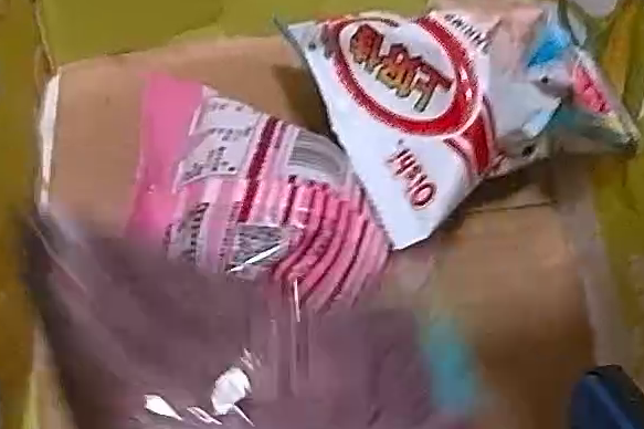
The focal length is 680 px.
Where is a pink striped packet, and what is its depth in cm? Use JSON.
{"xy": [235, 190], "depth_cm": 20.2}
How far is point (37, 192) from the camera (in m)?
0.260
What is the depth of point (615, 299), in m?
0.244
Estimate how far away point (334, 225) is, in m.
0.205
